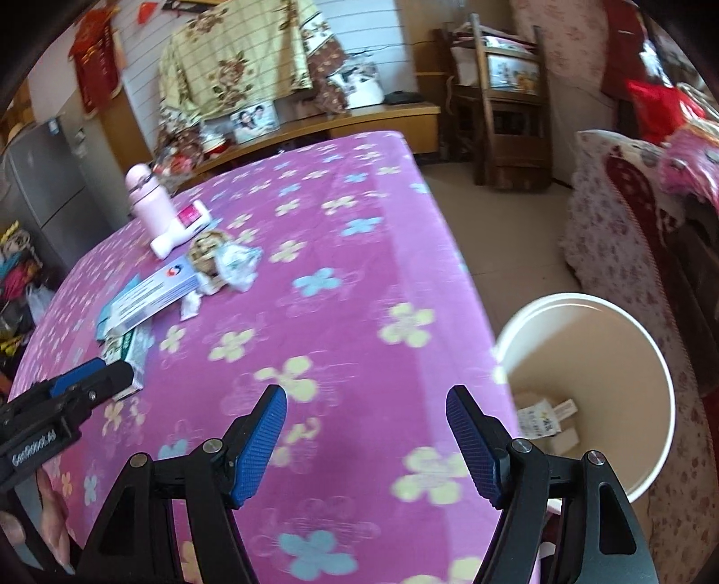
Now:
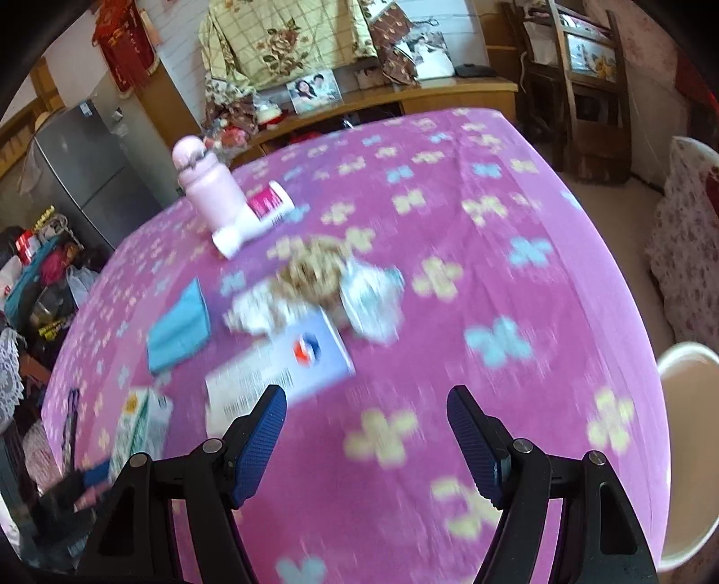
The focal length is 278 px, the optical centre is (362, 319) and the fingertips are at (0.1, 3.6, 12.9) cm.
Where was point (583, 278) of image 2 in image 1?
[401, 237]
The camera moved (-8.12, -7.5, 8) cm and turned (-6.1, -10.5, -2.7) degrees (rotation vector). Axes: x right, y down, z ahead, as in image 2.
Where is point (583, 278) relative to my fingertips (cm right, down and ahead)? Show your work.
Same point in image 1: (401, 237)
Lens distortion: too large to triangulate
Depth by eye ≈ 16.3 cm
Right of the camera ≈ 17.1 cm
Down from the camera ≈ -3.2 cm
From the fingertips = (right, down, depth) - fingertips = (17.1, -3.2, 16.3) - (0.1, 3.6, 12.9) = (17.0, -6.8, 3.4) cm
Between the fingers? no
